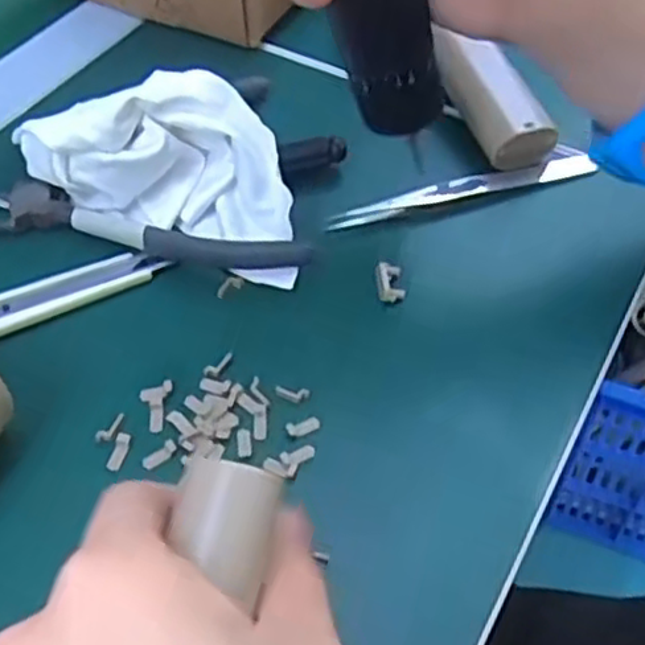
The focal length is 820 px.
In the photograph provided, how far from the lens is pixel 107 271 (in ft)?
1.104

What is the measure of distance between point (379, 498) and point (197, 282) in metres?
0.116

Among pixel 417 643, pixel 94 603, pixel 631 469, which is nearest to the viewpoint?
pixel 94 603

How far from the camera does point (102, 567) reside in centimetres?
17.1

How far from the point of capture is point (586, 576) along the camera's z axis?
40.57 inches

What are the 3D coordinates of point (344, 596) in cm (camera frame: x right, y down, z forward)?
(0.7, 8.5, 26.5)

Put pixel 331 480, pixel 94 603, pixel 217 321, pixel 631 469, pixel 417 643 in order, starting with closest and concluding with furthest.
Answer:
pixel 94 603 → pixel 417 643 → pixel 331 480 → pixel 217 321 → pixel 631 469

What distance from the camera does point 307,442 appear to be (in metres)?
0.294

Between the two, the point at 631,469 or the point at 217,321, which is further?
the point at 631,469

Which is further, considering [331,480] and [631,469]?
[631,469]

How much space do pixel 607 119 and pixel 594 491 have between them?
2.308ft

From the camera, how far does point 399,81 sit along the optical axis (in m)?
0.296

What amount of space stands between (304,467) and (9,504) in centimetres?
10.2

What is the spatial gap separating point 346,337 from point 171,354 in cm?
6.9

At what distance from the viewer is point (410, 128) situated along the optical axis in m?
0.319

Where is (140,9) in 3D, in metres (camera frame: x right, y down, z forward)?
(-0.102, -0.176, 0.446)

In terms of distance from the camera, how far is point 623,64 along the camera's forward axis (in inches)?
11.08

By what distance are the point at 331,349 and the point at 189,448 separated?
0.219 feet

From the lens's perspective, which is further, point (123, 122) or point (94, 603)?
point (123, 122)

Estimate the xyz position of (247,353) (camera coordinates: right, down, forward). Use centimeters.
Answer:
(-2.9, 1.2, 31.4)

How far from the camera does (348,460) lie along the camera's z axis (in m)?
0.292

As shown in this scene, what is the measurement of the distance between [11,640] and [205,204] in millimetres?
218

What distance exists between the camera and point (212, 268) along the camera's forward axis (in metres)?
0.336
